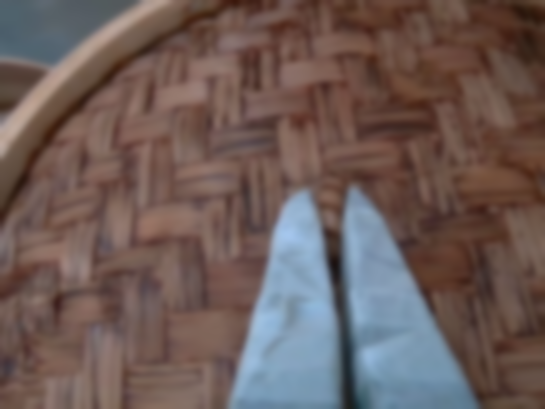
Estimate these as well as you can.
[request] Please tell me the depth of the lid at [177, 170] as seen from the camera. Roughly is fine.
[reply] Around 175 mm.
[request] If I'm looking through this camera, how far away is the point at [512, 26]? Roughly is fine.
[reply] Its depth is about 191 mm.
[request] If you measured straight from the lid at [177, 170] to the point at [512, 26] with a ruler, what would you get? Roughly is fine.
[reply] It comes to 155 mm.
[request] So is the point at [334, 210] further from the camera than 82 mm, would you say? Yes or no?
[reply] Yes
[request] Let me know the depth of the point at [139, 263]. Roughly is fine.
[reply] Roughly 158 mm from the viewpoint.
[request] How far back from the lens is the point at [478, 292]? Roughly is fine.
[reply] The point at [478, 292] sits about 134 mm away.
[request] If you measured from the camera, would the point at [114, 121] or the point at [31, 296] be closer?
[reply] The closer one is the point at [31, 296].
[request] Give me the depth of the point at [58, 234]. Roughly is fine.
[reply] Roughly 173 mm from the viewpoint.
